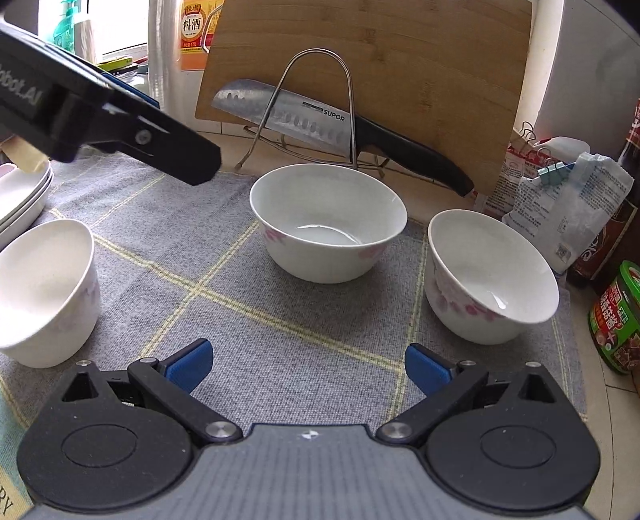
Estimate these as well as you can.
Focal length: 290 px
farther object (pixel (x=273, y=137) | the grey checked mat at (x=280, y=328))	pixel (x=273, y=137)
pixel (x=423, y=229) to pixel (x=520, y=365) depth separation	102 mm
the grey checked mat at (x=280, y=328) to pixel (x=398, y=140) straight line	196 mm
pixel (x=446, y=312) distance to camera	174 mm
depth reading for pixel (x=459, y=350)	181 mm
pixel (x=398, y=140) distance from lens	246 mm
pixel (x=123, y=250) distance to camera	217 mm
